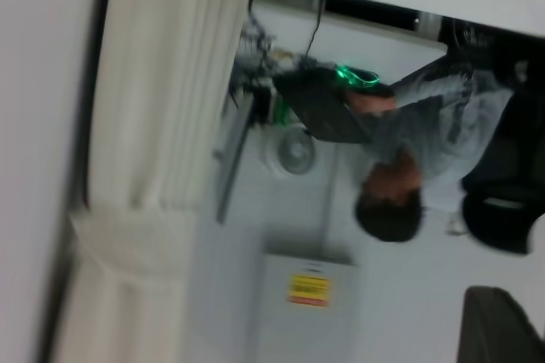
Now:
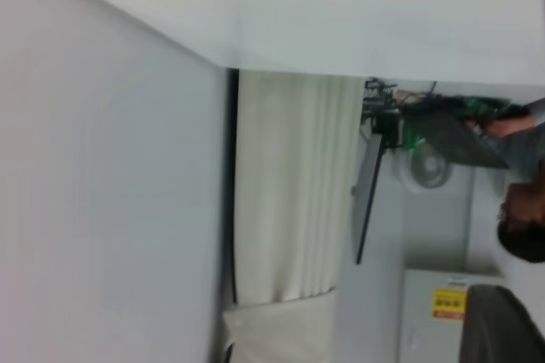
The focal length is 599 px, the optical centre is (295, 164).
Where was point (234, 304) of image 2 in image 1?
[87, 208]
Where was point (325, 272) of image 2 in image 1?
[189, 184]
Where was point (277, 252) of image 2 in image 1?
[141, 154]
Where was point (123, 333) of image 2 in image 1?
out of view
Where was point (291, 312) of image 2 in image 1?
[149, 220]
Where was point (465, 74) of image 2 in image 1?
out of view
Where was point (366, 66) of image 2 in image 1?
out of view
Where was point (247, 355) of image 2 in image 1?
[95, 263]
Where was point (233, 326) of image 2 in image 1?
[83, 230]
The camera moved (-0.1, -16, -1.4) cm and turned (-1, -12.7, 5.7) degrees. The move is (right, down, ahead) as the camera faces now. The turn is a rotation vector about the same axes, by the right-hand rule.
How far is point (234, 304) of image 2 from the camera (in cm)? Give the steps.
Same point in image 1: (87, 208)
Lens distortion: small
Without the rotation = (87, 208) rotated by (1, 12.7, -5.7) degrees = (232, 209)
Shift in y = 209 - 304 = -95 px
Pixels from centre = 209 - 164 = 45 px
Depth = (focal length · move down - pixels from centre · move ahead) / shift = (599 · (-16) - 45 · (-1.4)) / (-95) = (-9584 - (-63)) / (-95) = -9521 / (-95) = 100.2 cm
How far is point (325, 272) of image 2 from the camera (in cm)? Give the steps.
Same point in image 1: (189, 184)
Lens distortion: small
Without the rotation = (189, 184) rotated by (1, 12.7, -5.7) degrees = (325, 177)
Shift in y = 177 - 272 = -95 px
Pixels from centre = 177 - 164 = 13 px
Depth = (focal length · move down - pixels from centre · move ahead) / shift = (599 · (-16) - 13 · (-1.4)) / (-95) = (-9584 - (-18.2)) / (-95) = -9565.8 / (-95) = 100.7 cm
